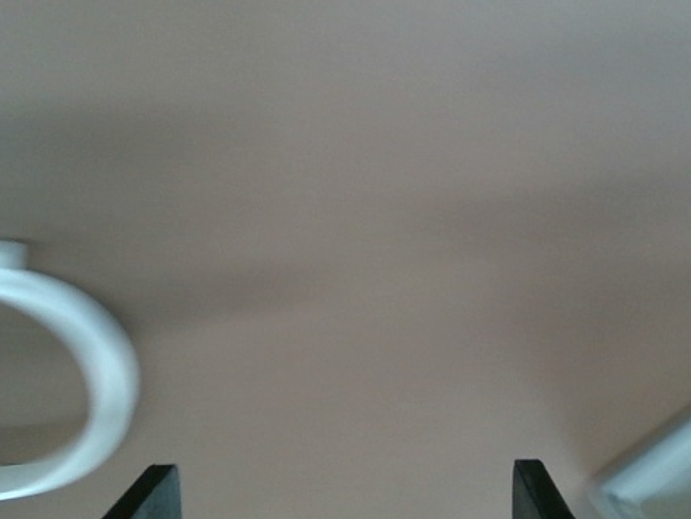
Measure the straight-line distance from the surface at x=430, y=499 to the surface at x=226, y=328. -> 23.8 centimeters
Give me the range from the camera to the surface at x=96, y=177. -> The surface at x=96, y=177 sits about 34.4 centimeters away.
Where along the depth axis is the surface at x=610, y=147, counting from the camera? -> About 38.4 centimeters from the camera.
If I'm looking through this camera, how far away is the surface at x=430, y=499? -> About 47.9 centimeters from the camera.
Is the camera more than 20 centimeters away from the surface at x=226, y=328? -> Yes
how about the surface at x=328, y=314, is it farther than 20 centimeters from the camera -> Yes
